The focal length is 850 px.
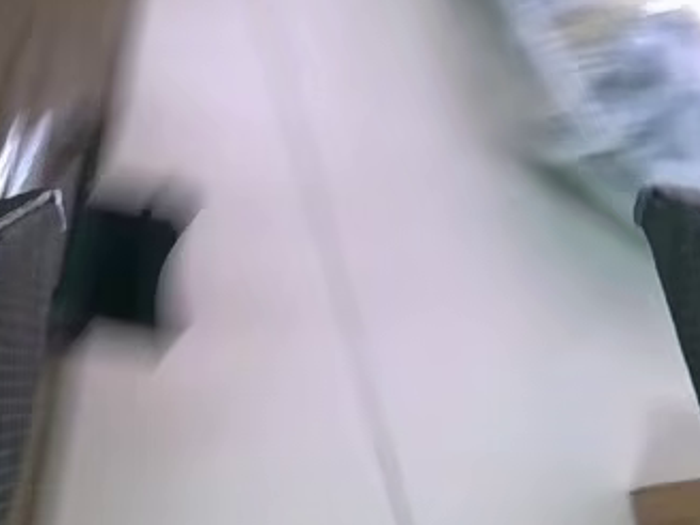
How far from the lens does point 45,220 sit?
0.298 feet

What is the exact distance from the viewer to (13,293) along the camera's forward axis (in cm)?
8.0

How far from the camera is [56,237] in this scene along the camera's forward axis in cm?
9.5

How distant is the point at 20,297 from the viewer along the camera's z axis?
0.271ft
